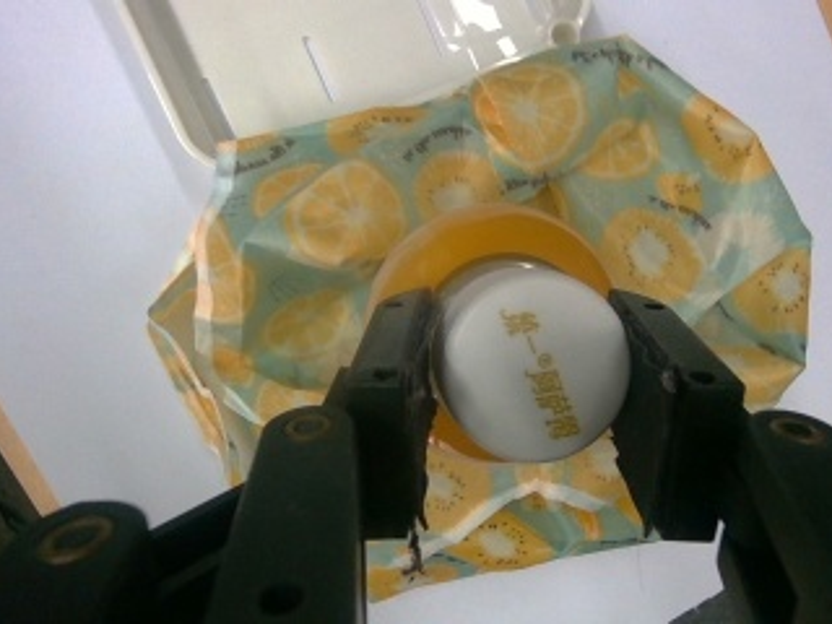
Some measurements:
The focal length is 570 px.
If the robot shifts sideways to the camera's left, does it go away from or toward the fruit-print cloth at pixel (578, 136)? Away from
If the fruit-print cloth at pixel (578, 136) were pushed directly toward the centre of the photo, which way would it move in the image, left or right? Left
